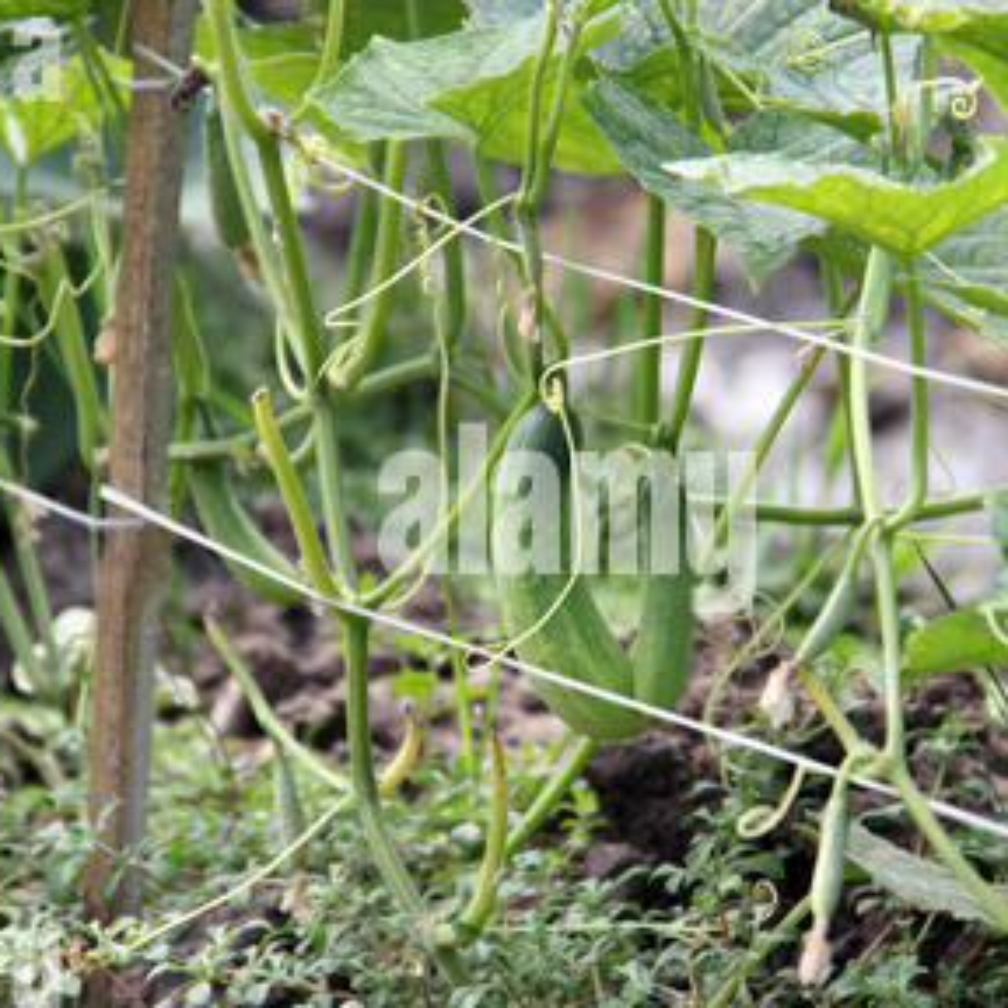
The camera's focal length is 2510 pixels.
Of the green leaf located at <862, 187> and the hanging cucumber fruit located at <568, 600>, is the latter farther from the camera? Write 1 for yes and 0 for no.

1

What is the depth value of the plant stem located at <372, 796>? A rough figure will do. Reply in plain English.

I'd say 97 centimeters.

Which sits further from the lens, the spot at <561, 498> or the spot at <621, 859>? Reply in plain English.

The spot at <621, 859>, by depth.

